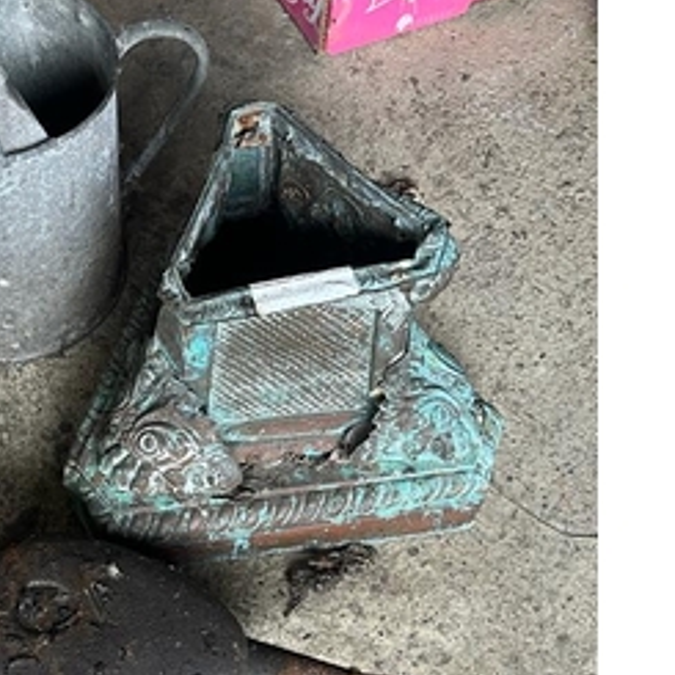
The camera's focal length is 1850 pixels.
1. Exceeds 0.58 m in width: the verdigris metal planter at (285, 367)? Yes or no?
No.
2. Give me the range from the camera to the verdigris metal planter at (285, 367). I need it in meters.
1.43 m.
